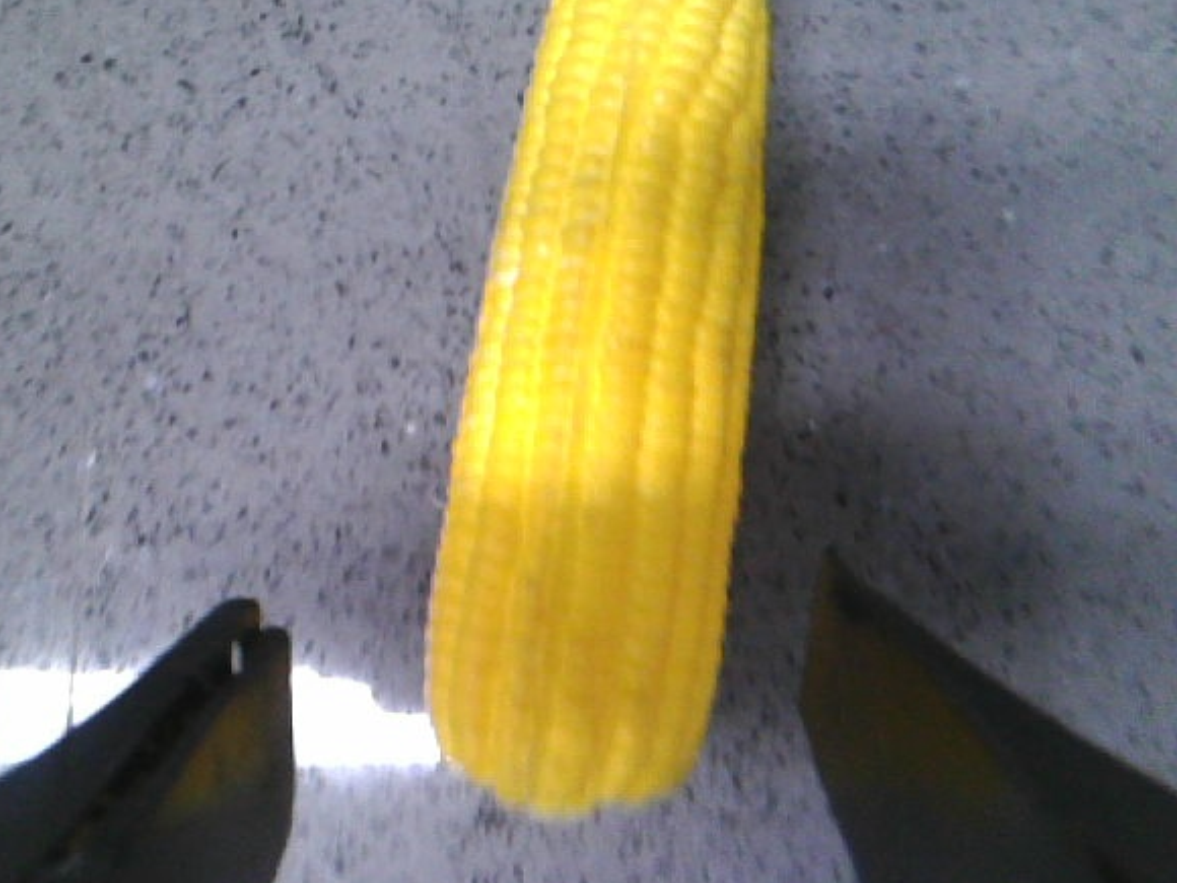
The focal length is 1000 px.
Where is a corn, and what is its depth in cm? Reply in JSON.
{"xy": [595, 484], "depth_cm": 16.0}
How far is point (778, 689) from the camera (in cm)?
20.1
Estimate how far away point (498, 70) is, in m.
0.215
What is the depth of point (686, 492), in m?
0.164
